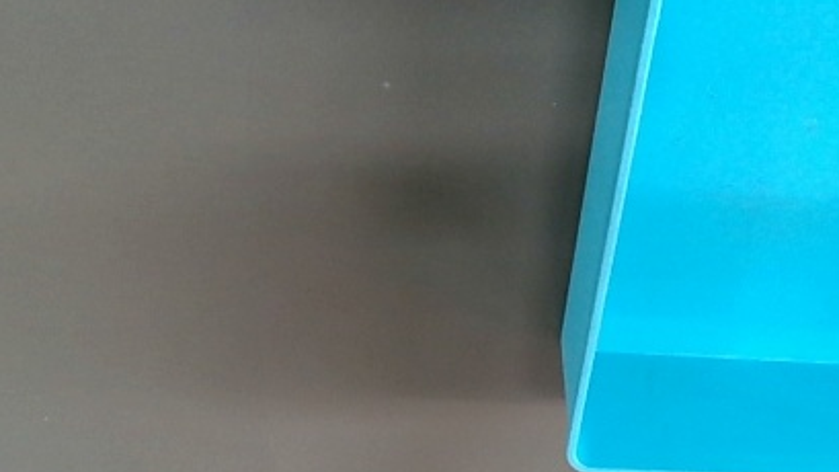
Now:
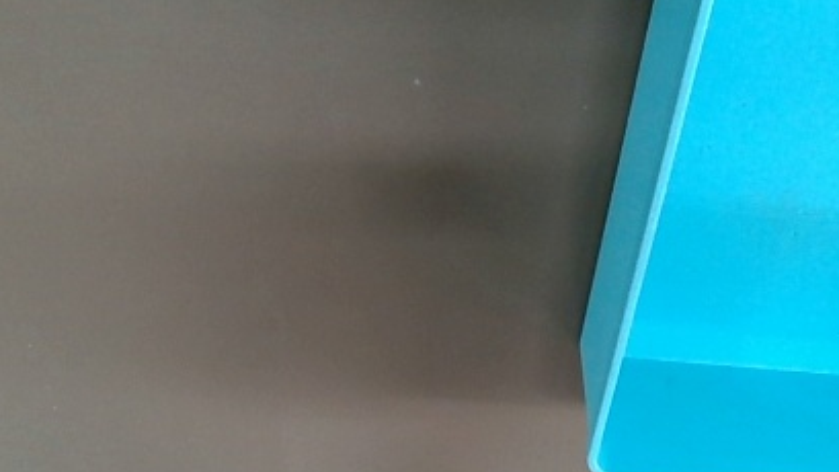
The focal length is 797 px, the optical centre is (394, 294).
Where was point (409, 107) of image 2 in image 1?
[380, 110]
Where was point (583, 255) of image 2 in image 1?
[560, 251]
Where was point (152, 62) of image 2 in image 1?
[126, 74]
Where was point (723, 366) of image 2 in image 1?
[705, 358]
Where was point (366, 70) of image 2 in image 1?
[336, 75]
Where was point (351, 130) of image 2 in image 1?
[324, 134]
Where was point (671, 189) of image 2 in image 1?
[644, 183]
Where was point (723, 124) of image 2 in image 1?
[692, 116]
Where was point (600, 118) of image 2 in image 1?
[569, 114]
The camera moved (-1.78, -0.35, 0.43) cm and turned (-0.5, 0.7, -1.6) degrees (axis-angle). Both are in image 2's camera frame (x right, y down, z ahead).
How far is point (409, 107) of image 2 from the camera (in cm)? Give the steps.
In image 1: (380, 110)
Lens distortion: small
With the camera's turn undone = (380, 110) rotated by (0.5, -0.7, 1.6) degrees = (375, 102)
Shift in x = 375 - 409 = -34 px
Pixels from centre = 375 - 394 = -19 px
Depth = (focal length × move right - pixels from centre × move ahead) / shift = (797 × (-1.78) - (-19) × 0.43) / (-34) = (-1418.66 - (-8.17)) / (-34) = -1410.49 / (-34) = 41.5 cm
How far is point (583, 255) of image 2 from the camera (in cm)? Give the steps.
In image 1: (560, 251)
Lens distortion: small
With the camera's turn undone = (560, 251) rotated by (0.5, -0.7, 1.6) degrees = (551, 249)
Shift in x = 551 - 583 = -32 px
Pixels from centre = 551 - 394 = 157 px
Depth = (focal length × move right - pixels from centre × move ahead) / shift = (797 × (-1.78) - 157 × 0.43) / (-32) = (-1418.66 - 67.51) / (-32) = -1486.17 / (-32) = 46.4 cm
